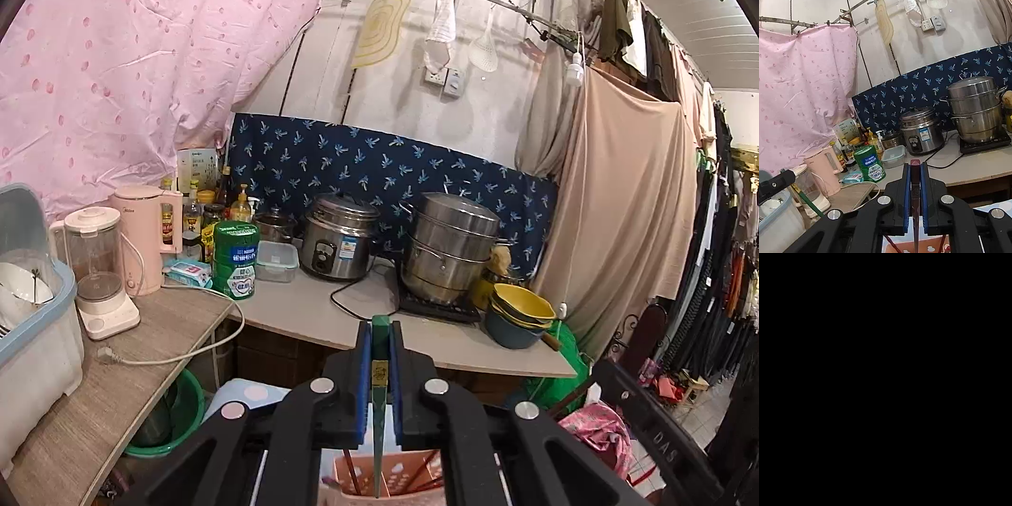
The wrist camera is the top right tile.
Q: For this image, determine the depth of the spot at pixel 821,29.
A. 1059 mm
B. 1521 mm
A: A. 1059 mm
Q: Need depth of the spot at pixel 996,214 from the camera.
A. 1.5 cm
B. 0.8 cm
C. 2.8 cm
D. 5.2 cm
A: D. 5.2 cm
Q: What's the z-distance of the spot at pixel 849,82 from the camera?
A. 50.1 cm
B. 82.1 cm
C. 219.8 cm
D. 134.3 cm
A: D. 134.3 cm
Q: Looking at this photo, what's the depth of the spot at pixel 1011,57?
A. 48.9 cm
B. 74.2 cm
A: B. 74.2 cm
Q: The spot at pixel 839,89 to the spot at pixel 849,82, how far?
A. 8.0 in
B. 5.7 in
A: B. 5.7 in
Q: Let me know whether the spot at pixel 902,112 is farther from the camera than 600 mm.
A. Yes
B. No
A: A. Yes
